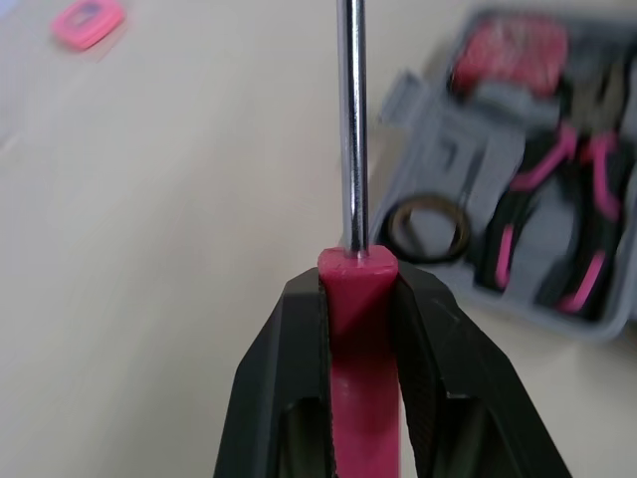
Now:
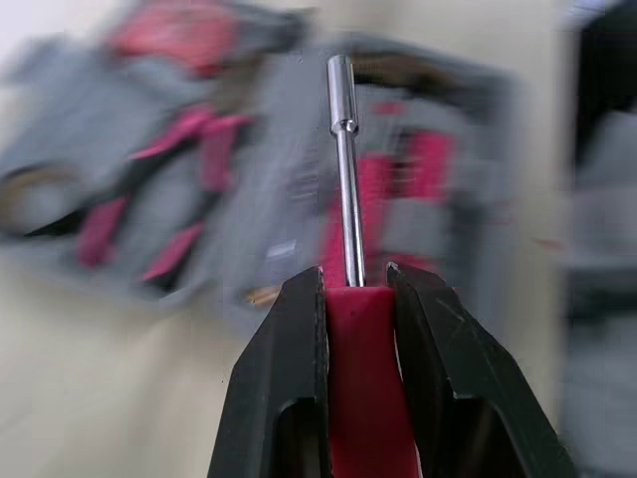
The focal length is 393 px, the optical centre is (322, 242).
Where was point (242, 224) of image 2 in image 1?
out of view
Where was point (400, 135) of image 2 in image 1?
out of view
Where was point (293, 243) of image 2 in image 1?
out of view
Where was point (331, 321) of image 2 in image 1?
on the gripper
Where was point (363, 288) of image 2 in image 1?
on the gripper
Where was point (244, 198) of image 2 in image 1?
out of view
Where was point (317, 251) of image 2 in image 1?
out of view
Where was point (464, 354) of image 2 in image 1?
on the gripper
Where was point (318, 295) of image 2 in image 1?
on the gripper
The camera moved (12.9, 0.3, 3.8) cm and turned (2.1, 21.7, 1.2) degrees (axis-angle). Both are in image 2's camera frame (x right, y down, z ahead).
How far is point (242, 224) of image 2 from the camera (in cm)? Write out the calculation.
Same point in image 1: out of view, so can't triangulate
Estimated depth ≈ 17.4 cm
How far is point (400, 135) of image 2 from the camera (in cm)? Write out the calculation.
Same point in image 1: out of view, so can't triangulate
Estimated depth ≈ 20.9 cm
